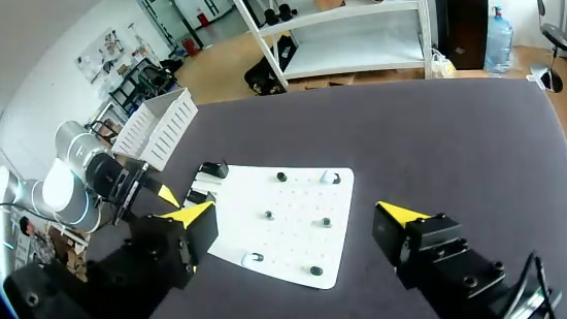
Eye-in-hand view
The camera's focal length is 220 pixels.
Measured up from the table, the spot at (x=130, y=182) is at 12 centimetres.
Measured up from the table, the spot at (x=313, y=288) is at 0 centimetres.
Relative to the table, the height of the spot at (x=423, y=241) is 18 centimetres.
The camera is 26 centimetres above the table.
